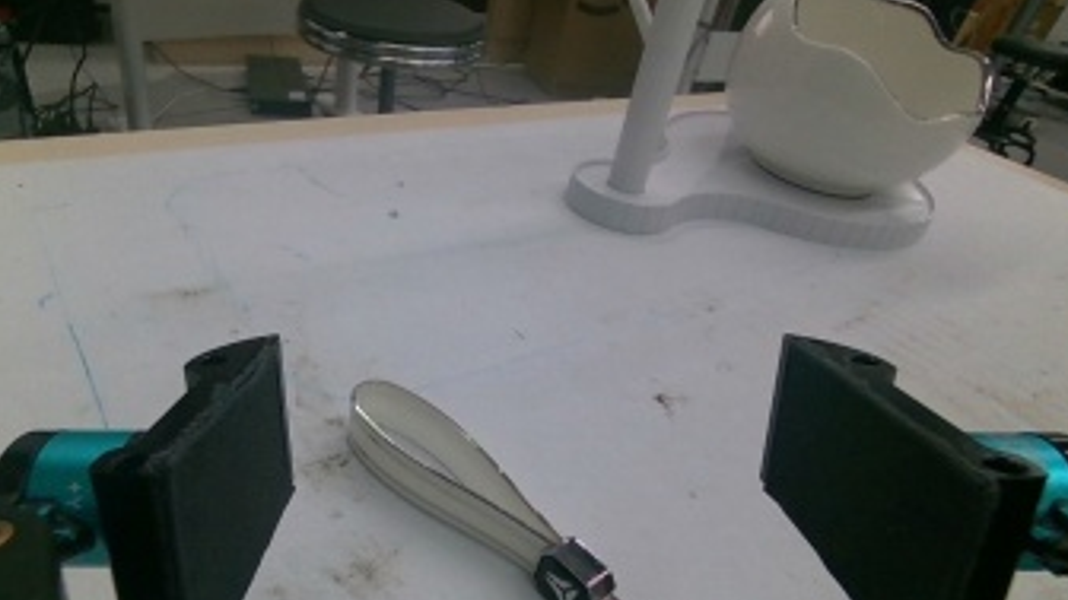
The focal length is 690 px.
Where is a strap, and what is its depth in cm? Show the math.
Position in the image: (414, 446)
Opposite edges: (350, 396), (544, 551)
Size in pixels = sqrt((544 - 350)^2 + (551 - 396)^2) = 248 px
Physical size ≈ 7.0 cm
Depth = focal length * physical size / size in pixels = 690 * 7.0 / 248 = 19.5 cm
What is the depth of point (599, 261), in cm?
32.1
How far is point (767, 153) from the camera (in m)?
0.392
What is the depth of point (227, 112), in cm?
204.1
